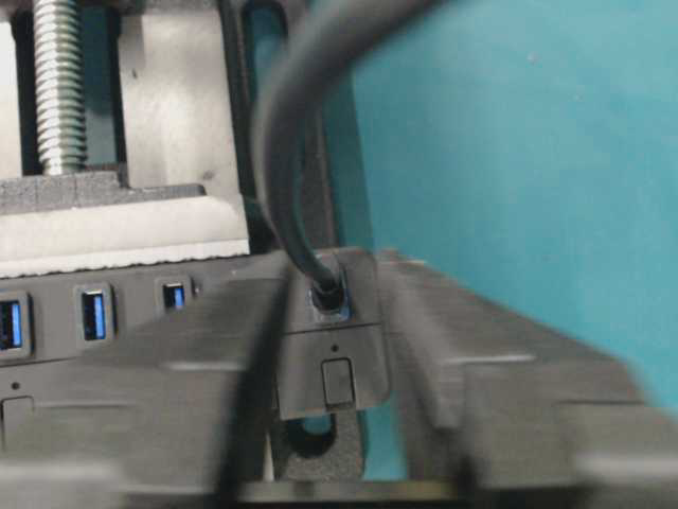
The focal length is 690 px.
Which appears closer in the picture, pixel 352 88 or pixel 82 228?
pixel 82 228

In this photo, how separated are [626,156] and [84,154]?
0.648 feet

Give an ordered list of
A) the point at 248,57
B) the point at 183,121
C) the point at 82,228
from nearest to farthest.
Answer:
1. the point at 82,228
2. the point at 183,121
3. the point at 248,57

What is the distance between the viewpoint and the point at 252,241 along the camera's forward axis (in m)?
0.192

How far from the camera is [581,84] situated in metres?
0.269

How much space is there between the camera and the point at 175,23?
8.78 inches

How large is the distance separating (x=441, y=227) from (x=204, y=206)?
0.325ft

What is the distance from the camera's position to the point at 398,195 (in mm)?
254

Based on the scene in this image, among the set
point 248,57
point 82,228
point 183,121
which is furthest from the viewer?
point 248,57

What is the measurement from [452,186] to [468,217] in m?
0.013

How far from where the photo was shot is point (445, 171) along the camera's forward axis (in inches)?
10.12

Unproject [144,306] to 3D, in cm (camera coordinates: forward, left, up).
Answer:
(18.2, 5.0, -1.2)

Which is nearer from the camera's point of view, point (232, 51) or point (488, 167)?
point (232, 51)

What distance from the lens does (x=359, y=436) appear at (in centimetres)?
22.7

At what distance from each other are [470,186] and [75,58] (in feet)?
0.466

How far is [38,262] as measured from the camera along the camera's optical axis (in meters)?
0.181

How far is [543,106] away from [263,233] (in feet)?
0.426

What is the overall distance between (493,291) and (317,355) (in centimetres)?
9.2

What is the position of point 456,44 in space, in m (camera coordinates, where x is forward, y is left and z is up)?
(0.265, -0.047, 0.085)

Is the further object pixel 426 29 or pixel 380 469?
pixel 426 29

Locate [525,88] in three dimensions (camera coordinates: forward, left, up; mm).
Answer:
(266, -74, 67)

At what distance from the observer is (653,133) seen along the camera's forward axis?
0.269 meters

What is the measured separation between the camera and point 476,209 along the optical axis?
0.840 ft
